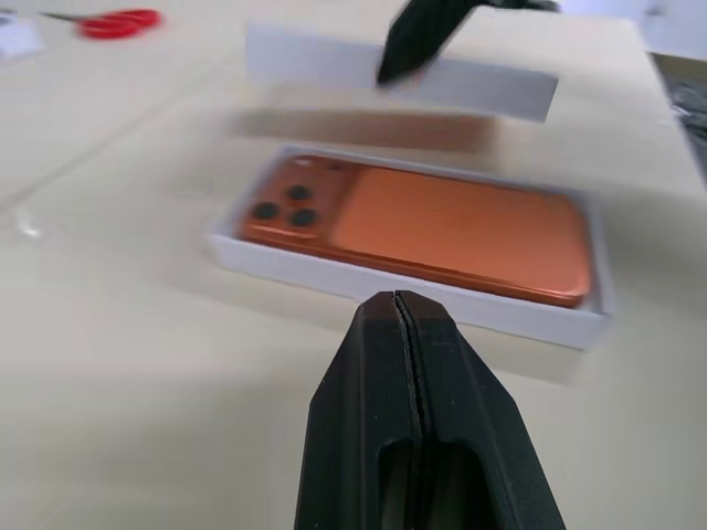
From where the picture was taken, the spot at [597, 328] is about one hundred seventy millimetres away.
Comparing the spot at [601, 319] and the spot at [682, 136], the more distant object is the spot at [682, 136].
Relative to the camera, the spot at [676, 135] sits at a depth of three hundred twenty-two millimetres.
